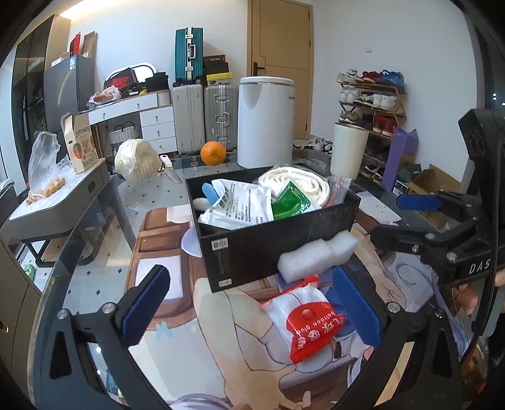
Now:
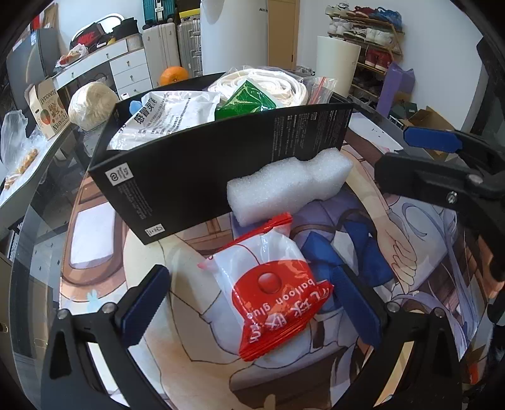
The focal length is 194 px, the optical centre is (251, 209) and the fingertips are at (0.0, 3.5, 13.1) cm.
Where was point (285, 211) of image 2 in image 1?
[315, 274]
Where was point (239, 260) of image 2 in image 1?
[289, 301]
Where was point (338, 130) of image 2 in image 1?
[350, 218]
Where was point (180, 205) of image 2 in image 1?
[248, 267]
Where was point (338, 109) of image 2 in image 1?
[350, 205]
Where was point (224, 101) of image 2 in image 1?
[275, 196]
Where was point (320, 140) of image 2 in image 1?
[337, 225]
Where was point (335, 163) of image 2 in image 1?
[346, 242]
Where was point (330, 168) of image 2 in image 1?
[343, 245]
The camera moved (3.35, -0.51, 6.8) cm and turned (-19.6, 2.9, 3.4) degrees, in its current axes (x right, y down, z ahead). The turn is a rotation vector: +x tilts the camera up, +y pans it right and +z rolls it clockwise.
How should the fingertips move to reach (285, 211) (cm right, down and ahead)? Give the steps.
Same point in image 1: (315, 274)
Lens distortion: too large to triangulate
Depth by eye ≈ 12.8 cm
Right of the camera = (x − centre x) × depth / focal length = (285 − 251) × 12.8 / 194 = 2.2 cm
Down from the camera = (y − centre y) × depth / focal length = (211 − 209) × 12.8 / 194 = 0.1 cm
Offset = (right, down, depth) − fingertips = (2.2, 0.1, 12.8) − (0.0, 3.5, 13.1) = (2.2, -3.4, -0.3) cm
Between the fingers? no
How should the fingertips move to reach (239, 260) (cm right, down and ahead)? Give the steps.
Same point in image 1: (289, 301)
Lens distortion: too large to triangulate
Depth by eye ≈ 9.9 cm
Right of the camera = (x − centre x) × depth / focal length = (239 − 251) × 9.9 / 194 = -0.6 cm
Down from the camera = (y − centre y) × depth / focal length = (260 − 209) × 9.9 / 194 = 2.6 cm
Offset = (right, down, depth) − fingertips = (-0.6, 2.6, 9.9) − (0.0, 3.5, 13.1) = (-0.6, -0.9, -3.2) cm
Between the fingers? maybe
